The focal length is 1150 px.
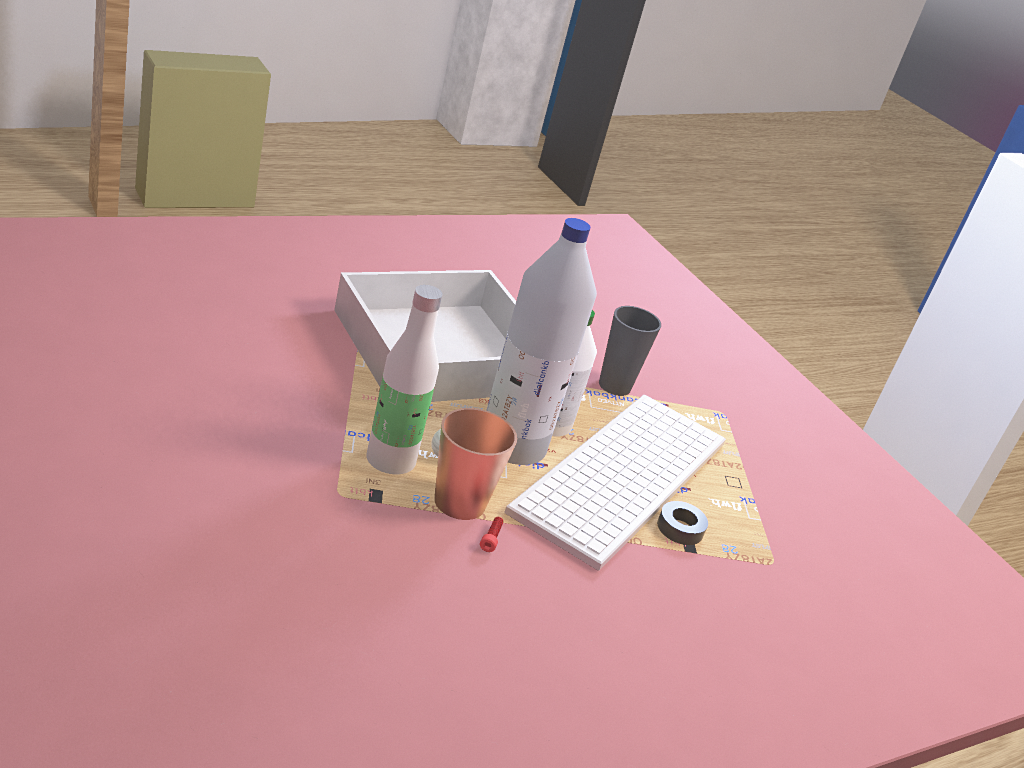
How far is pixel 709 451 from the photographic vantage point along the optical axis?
1.519m

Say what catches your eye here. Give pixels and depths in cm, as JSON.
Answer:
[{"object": "bolt", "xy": [492, 535], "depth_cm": 126.8}]

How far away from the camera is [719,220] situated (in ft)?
14.246

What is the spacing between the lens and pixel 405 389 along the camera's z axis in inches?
50.40

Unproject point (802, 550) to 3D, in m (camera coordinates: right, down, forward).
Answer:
(0.356, 0.204, 1.411)

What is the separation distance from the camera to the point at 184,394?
1.378 metres

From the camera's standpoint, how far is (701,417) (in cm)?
161.2

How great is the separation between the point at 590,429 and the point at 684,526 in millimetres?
217

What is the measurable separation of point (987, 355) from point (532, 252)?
3.725ft

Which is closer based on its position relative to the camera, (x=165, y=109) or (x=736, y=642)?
(x=736, y=642)

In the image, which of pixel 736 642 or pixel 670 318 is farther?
pixel 670 318

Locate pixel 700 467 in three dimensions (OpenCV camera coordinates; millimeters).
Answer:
(246, 109, 1500)

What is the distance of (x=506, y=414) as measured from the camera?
138.6 cm

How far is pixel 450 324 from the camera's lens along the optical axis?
1655mm

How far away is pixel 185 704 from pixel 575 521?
1.617ft

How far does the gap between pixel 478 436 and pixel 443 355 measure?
0.924ft

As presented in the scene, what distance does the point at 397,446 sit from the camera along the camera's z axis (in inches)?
52.08
